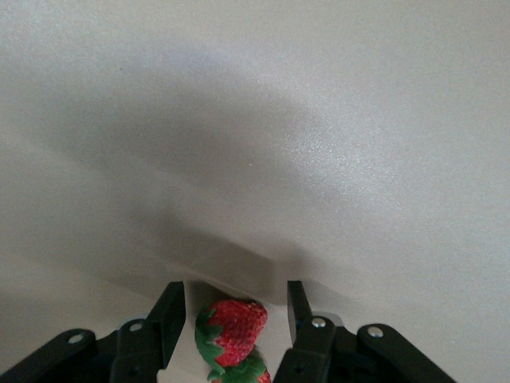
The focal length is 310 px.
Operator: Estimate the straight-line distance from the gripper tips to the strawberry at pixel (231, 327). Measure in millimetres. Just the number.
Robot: 15
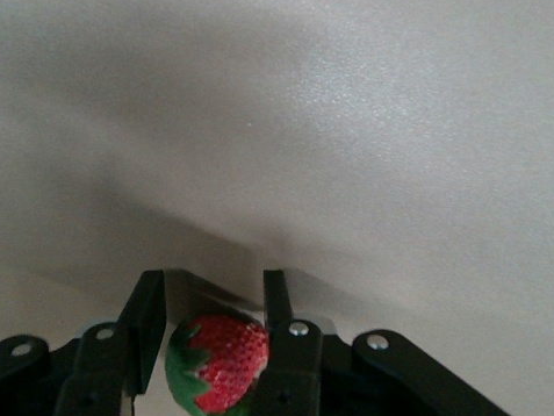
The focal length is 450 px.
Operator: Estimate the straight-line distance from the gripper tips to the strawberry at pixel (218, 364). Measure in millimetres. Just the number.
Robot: 26
